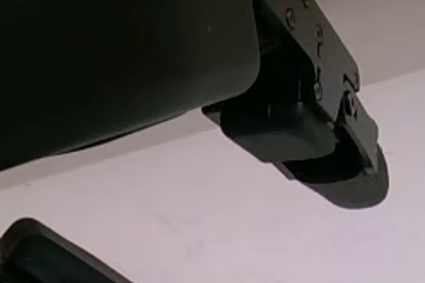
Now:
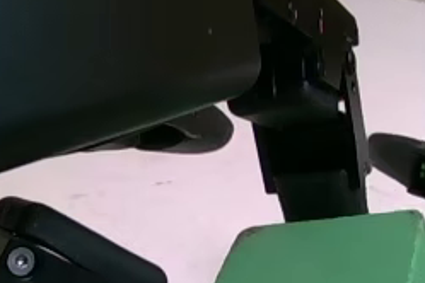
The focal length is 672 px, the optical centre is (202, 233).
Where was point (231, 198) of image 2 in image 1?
out of view
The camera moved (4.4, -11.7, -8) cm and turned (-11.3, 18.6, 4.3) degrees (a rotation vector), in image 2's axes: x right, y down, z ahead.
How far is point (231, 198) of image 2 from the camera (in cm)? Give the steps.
In image 1: out of view, so can't triangulate
Depth ≈ 48.5 cm
